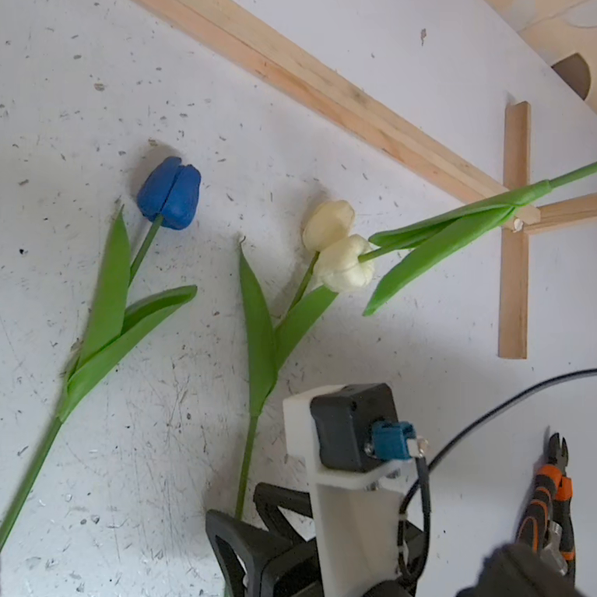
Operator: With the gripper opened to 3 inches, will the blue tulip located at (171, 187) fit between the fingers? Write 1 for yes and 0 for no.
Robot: 1
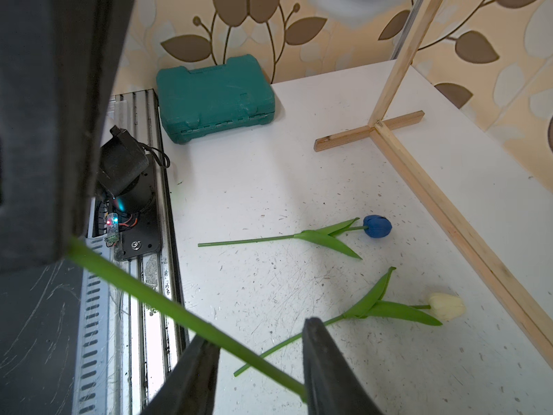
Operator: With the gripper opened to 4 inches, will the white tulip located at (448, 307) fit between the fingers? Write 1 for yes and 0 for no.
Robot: 1
